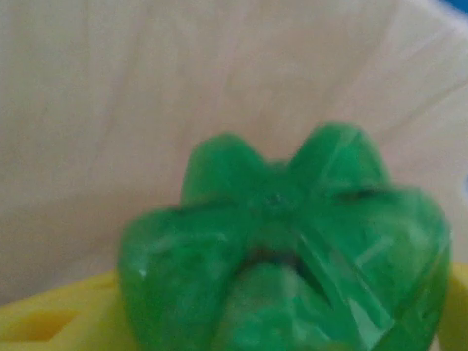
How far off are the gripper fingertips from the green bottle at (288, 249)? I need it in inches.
1.0 inches
